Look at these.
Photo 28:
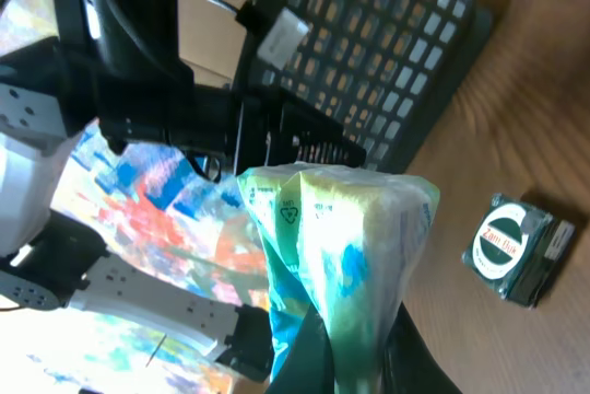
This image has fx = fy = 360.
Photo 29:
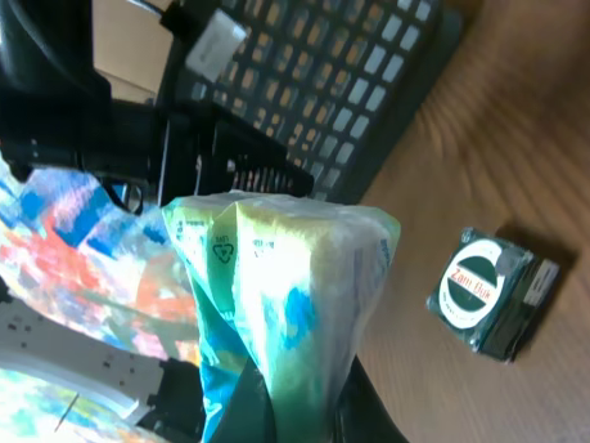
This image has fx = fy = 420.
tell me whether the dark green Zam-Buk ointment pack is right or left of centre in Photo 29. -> right
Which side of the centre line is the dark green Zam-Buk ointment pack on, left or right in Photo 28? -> right
